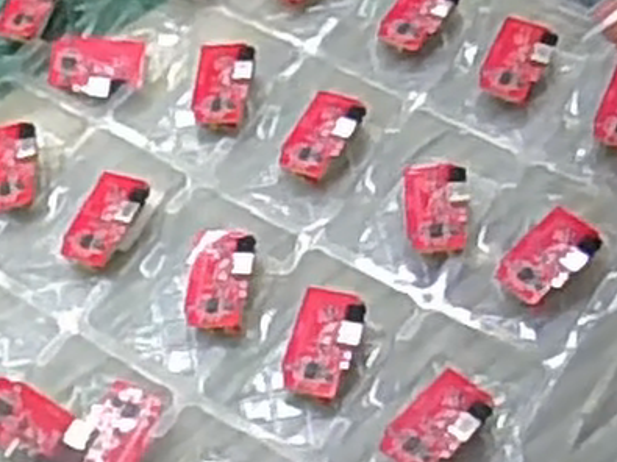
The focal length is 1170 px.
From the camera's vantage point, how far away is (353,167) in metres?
0.415

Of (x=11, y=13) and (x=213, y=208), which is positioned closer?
(x=213, y=208)

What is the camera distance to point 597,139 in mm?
410

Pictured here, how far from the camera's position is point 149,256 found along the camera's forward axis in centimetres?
39.6

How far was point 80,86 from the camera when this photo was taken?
1.444ft

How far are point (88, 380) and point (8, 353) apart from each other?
0.088 ft

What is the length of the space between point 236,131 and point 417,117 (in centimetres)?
6.5

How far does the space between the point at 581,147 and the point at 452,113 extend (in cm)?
4.8

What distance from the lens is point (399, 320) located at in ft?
1.246

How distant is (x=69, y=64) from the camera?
1.446 feet

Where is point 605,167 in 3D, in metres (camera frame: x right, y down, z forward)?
(0.104, -0.022, 0.407)

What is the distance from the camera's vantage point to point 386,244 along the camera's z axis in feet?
1.315

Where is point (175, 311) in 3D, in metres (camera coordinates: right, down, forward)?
(-0.044, 0.027, 0.388)

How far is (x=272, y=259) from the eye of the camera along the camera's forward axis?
0.397 metres

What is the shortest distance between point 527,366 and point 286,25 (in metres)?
0.168

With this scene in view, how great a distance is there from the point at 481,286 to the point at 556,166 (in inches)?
2.21

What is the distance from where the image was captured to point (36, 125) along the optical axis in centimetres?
43.0

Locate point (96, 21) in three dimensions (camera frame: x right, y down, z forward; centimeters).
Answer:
(-8.4, -8.3, 46.6)

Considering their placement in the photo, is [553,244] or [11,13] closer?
[553,244]

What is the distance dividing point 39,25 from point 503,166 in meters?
0.188

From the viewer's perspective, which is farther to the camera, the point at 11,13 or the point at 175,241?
the point at 11,13
